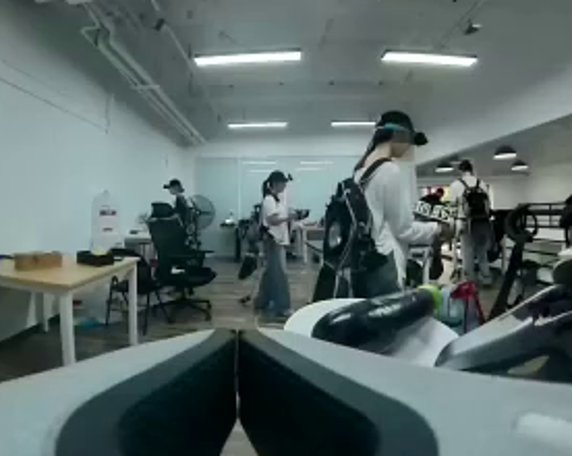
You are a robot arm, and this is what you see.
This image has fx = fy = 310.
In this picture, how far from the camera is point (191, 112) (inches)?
229.5 inches
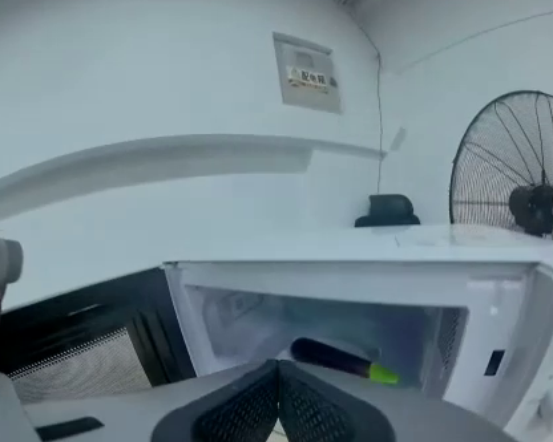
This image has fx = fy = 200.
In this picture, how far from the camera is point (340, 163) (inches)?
50.5 inches
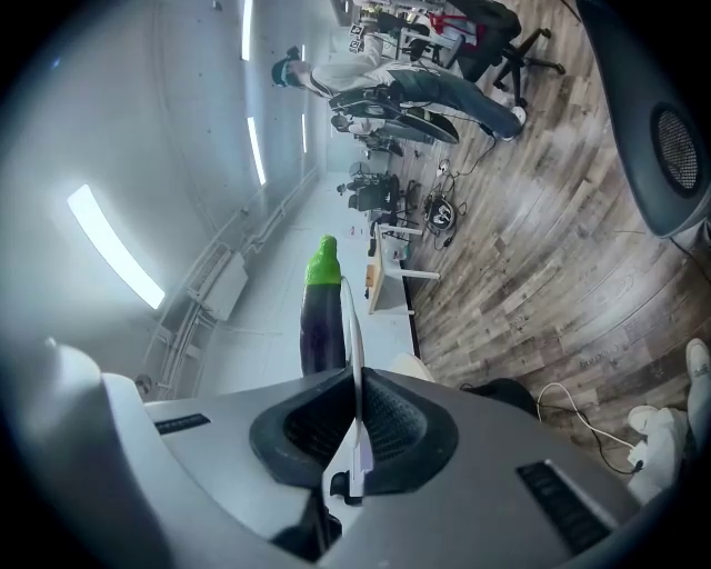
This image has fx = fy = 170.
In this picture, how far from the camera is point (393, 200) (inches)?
110.1 inches
